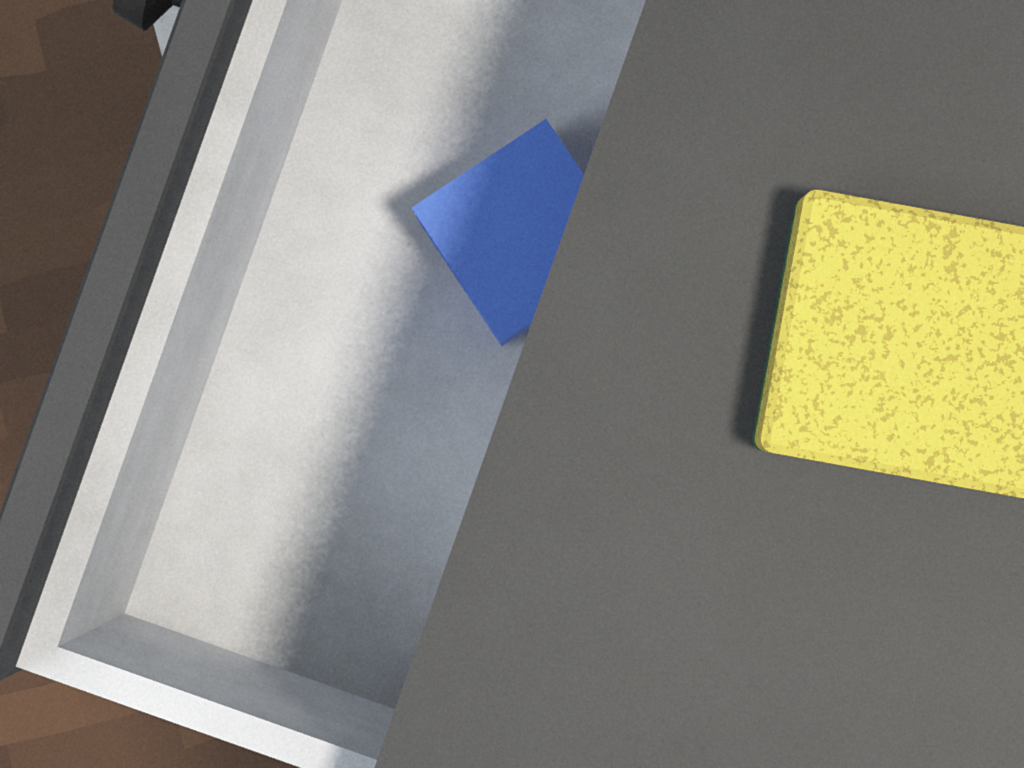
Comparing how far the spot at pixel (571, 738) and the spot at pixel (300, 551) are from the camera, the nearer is the spot at pixel (571, 738).
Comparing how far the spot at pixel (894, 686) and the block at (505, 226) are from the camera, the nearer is the spot at pixel (894, 686).
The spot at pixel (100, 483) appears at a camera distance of 0.693 m.
